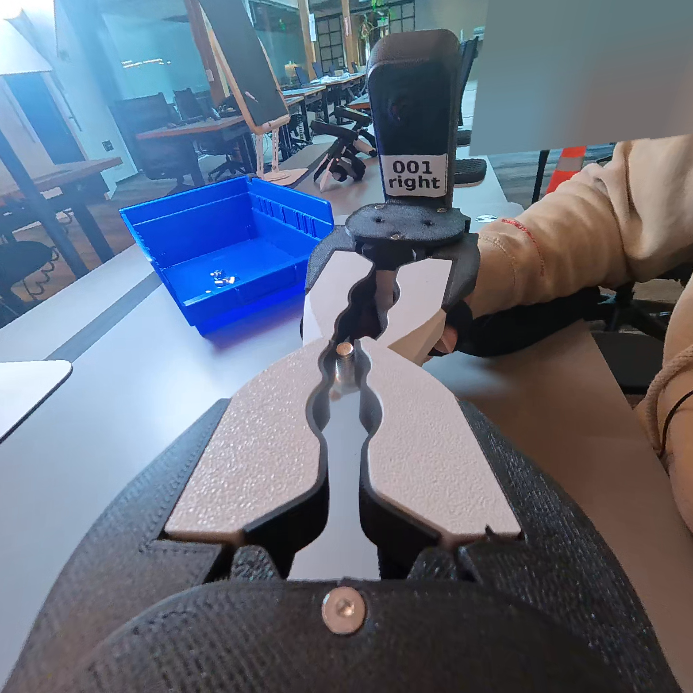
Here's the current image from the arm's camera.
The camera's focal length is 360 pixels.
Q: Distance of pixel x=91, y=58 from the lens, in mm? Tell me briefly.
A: The distance between the lens and pixel x=91, y=58 is 4639 mm.
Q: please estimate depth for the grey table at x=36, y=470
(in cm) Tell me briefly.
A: The grey table at x=36, y=470 appears at a camera distance of 29 cm.
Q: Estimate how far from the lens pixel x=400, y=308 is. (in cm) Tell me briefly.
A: The estimated depth of pixel x=400, y=308 from the camera is 17 cm.
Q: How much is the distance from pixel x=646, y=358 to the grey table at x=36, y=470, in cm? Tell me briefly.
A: Pixel x=646, y=358 and the grey table at x=36, y=470 are 62 cm apart.
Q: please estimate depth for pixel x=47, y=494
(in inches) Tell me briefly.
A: The z-distance from the camera to pixel x=47, y=494 is 11 in.
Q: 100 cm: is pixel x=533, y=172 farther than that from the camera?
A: Yes.
